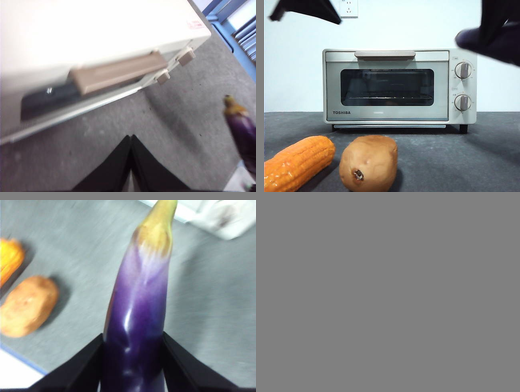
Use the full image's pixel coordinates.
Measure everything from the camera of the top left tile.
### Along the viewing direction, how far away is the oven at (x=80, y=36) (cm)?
Maybe 18.1 cm.

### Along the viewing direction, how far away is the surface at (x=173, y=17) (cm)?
Maybe 28.8 cm.

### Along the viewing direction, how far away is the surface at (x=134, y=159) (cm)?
Maybe 9.6 cm.

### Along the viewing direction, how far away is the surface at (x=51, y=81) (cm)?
Maybe 18.3 cm.

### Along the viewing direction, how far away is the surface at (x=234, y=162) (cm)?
Maybe 51.3 cm.

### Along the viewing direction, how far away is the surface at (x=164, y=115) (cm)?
Maybe 47.2 cm.

